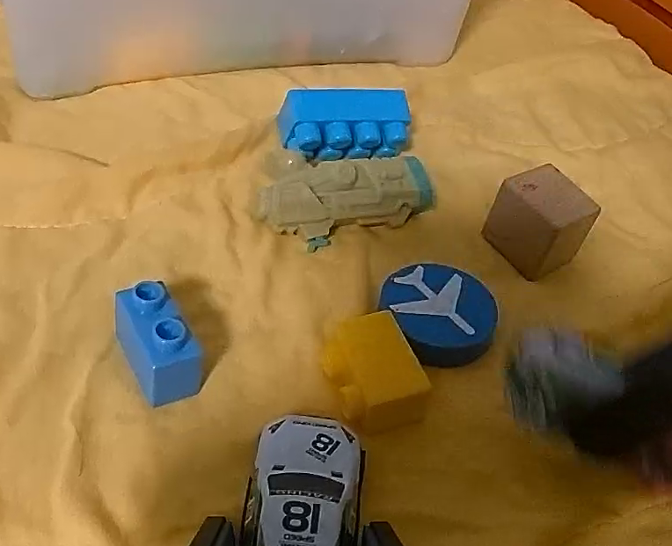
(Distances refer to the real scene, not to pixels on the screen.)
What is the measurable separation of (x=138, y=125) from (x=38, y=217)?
0.252 ft

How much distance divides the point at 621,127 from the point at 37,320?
300mm

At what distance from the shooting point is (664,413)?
0.415 ft

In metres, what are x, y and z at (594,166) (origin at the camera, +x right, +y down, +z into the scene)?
(0.124, -0.055, 0.299)

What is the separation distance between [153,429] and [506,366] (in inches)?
4.43

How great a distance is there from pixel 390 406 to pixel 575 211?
0.109 metres

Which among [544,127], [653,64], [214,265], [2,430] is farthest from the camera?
[653,64]

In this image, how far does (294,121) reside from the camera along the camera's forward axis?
0.248m

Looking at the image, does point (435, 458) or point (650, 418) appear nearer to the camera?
point (650, 418)

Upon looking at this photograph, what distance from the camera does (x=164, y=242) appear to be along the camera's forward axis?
0.226 meters

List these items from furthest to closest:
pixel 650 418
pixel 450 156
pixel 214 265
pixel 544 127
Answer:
1. pixel 544 127
2. pixel 450 156
3. pixel 214 265
4. pixel 650 418

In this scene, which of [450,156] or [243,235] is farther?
[450,156]

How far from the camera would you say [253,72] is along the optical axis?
0.326 metres

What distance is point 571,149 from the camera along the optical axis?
30.6 centimetres

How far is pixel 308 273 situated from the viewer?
228 mm

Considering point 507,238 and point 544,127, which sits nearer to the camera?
point 507,238

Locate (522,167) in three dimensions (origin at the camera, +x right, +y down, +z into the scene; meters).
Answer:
(0.084, -0.049, 0.286)

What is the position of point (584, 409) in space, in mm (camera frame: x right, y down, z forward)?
(58, 30, 142)

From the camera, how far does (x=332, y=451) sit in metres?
0.156

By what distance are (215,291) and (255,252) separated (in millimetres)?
22

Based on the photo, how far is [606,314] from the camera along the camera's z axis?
23.2cm

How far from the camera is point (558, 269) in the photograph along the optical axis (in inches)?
9.70

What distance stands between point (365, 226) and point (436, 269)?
37 mm
